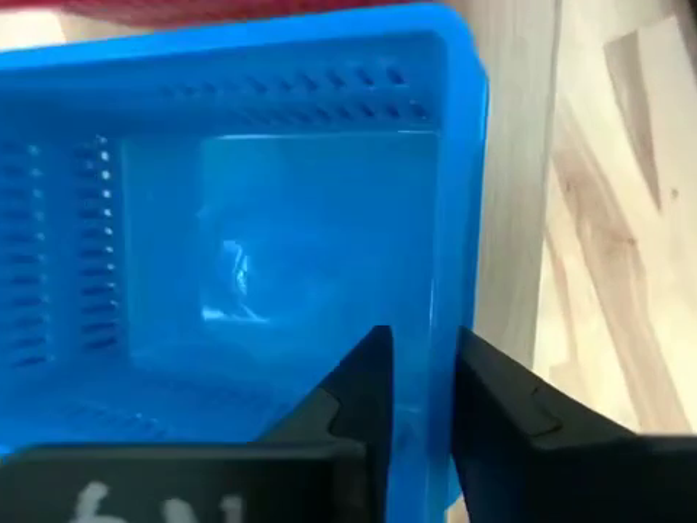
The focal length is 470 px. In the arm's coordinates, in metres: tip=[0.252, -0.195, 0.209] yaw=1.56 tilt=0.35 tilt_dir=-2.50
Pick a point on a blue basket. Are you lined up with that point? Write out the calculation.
Blue basket: pixel (206, 183)
Going straight down, the gripper lands at: (450, 266)
Error right in the picture ≈ -0.101 m
Error up in the picture ≈ 0.045 m
Picture right, in the arm's axes = (cos(yaw), sin(yaw)) = (cos(1.56), sin(1.56)) = (0.011, 1.000)
Picture up, in the arm's axes = (-sin(yaw), cos(yaw)) = (-1.000, 0.011)
Move = error right × picture right + error up × picture up = -0.101 × (0.011, 1.000) + 0.045 × (-1.000, 0.011) = (-0.046, -0.101) m
Goal = tip + move = (0.252, -0.195) + (-0.046, -0.101) = (0.206, -0.296) m
Distance to move = √((-0.046)² + (-0.101)²) = 0.111 m
Lined up (within 0.02 m)? 0.111 ≥ 0.02, so no
